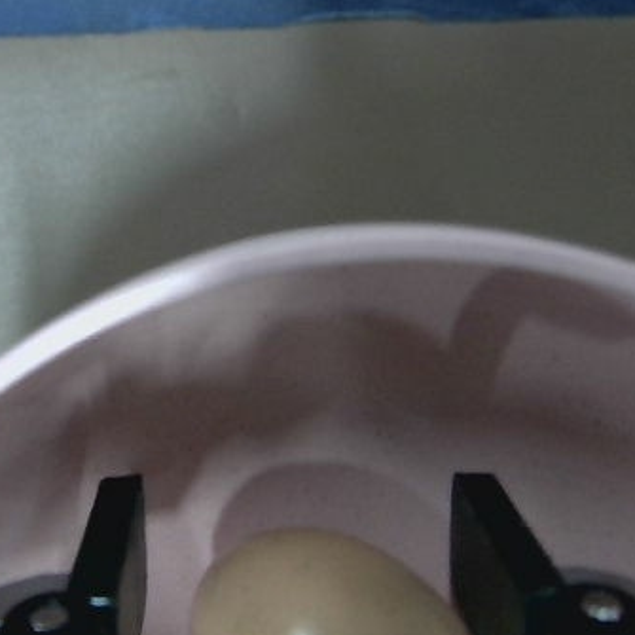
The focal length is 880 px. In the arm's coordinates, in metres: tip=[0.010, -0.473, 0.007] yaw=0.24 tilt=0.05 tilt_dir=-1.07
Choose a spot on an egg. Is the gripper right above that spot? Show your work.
Egg: at (325, 616)
Where the gripper would land: (295, 527)
Offset right in the image ≈ 0.004 m
Offset up in the image ≈ -0.006 m
Image right, in the arm's axes = (cos(yaw), sin(yaw)) = (cos(0.24), sin(0.24)) = (0.971, 0.238)
Image up, in the arm's axes = (-sin(yaw), cos(yaw)) = (-0.238, 0.971)
Move = offset right × image right + offset up × image up = 0.004 × (0.971, 0.238) + (-0.006) × (-0.238, 0.971) = (0.005, -0.005) m
Target = tip + move = (0.010, -0.473) + (0.005, -0.005) = (0.015, -0.478) m
Length of the move = √(0.005² + (-0.005)²) = 0.007 m
Lined up (within 0.02 m)? 0.007 < 0.02, so yes
